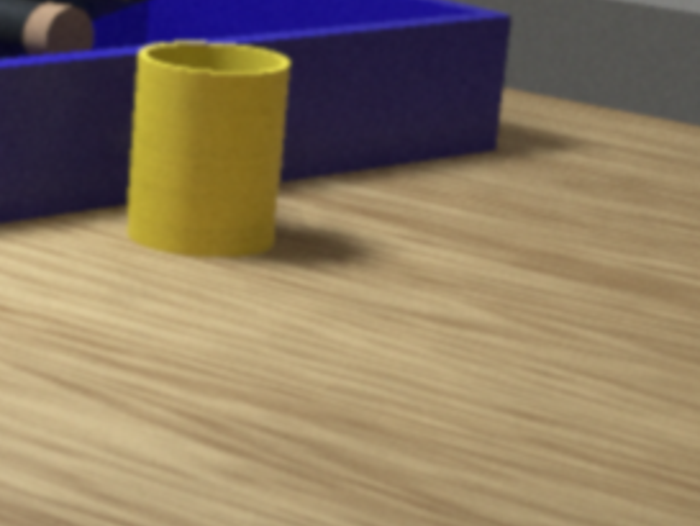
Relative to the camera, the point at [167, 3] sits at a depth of 1524mm.
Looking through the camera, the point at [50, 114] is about 1131mm away.
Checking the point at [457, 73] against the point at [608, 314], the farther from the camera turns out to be the point at [457, 73].
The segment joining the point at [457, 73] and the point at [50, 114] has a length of 275mm.
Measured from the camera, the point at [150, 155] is 1100mm away.
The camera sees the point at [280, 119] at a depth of 1109mm.
